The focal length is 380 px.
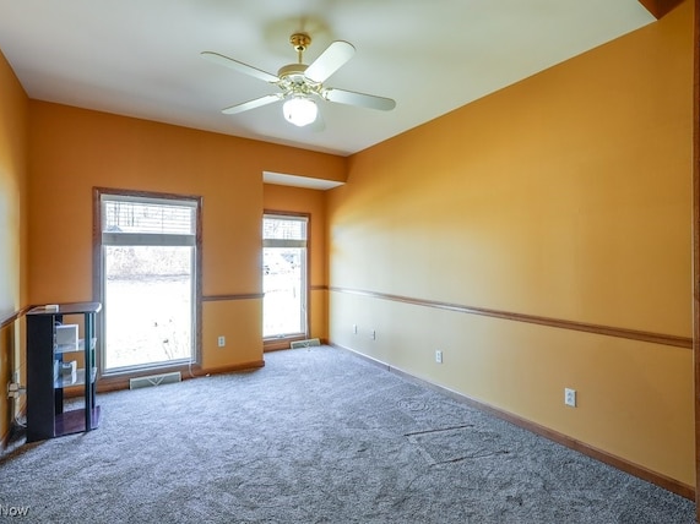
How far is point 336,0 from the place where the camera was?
2.13m

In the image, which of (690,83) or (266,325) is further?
(266,325)

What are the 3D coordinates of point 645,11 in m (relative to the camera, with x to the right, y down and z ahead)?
(1.70, -1.44, 2.19)

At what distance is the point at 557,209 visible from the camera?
2812mm

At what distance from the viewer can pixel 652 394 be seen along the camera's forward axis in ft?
7.51

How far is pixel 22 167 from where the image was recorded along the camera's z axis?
10.9ft

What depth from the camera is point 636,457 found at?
7.71 feet

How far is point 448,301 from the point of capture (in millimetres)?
3746

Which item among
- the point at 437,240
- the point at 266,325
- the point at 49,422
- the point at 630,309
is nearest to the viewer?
the point at 630,309

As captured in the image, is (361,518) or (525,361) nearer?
(361,518)

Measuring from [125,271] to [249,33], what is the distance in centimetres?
283

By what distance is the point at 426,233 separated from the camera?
13.2ft

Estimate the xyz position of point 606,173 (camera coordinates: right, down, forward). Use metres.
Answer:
(1.70, -0.59, 2.52)

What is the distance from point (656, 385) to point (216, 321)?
13.2 ft

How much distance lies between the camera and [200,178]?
14.2ft

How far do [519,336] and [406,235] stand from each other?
1.69 m

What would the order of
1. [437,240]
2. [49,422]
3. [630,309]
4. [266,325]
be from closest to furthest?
[630,309] < [49,422] < [437,240] < [266,325]

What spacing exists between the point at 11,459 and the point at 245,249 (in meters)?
2.73

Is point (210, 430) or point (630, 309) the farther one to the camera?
point (210, 430)

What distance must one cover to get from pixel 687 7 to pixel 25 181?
4977mm

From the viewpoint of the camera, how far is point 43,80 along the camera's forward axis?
10.3ft

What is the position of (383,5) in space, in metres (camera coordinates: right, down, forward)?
(0.19, -1.46, 2.17)

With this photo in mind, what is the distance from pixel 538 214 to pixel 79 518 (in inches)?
136
